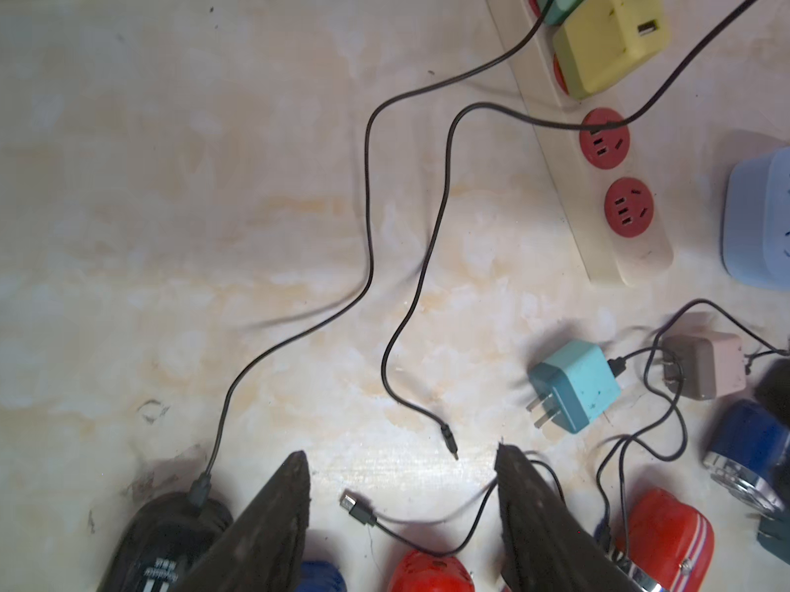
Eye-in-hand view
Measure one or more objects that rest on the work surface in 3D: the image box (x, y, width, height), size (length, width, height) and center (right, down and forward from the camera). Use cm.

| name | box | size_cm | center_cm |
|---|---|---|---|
| light blue power socket | [528, 340, 93, 94] | [5.5, 4.3, 2.7] | [11.4, 5.6, 22.7] |

